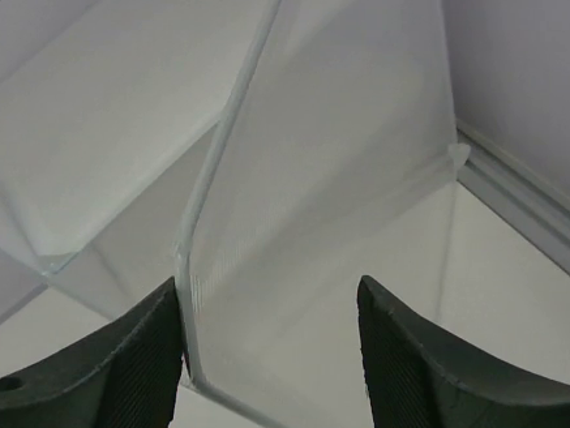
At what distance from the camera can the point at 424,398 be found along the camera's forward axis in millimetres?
82

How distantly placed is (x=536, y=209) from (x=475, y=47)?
0.194 meters

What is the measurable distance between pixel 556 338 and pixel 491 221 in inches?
5.77

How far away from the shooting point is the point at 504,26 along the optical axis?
45.2cm

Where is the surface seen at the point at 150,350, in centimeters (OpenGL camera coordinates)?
(-2.9, -2.9, -10.8)

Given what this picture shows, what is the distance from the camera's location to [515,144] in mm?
573

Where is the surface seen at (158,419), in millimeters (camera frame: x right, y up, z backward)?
(-29, -47, -114)

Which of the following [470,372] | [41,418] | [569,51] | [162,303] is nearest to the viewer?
[41,418]

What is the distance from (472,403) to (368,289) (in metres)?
0.071

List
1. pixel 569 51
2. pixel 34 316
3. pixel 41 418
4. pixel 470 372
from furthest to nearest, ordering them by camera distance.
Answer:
pixel 34 316 → pixel 569 51 → pixel 470 372 → pixel 41 418

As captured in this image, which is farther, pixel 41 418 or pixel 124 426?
pixel 124 426

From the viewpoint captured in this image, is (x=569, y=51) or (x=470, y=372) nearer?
(x=470, y=372)

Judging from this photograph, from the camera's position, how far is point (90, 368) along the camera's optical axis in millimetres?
83

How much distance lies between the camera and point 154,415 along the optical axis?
0.362 feet

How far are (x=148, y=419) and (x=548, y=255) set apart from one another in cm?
53.7

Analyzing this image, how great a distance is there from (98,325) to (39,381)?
706mm

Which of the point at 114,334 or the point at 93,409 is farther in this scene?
the point at 114,334

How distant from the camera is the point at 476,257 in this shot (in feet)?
1.880

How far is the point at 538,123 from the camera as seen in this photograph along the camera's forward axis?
19.90 inches

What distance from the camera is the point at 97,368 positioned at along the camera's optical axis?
8.3 cm

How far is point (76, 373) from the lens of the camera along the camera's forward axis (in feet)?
0.265

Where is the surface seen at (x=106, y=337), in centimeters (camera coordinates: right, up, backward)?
(-3.5, -2.4, -9.9)

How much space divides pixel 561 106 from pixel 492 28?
0.094 meters
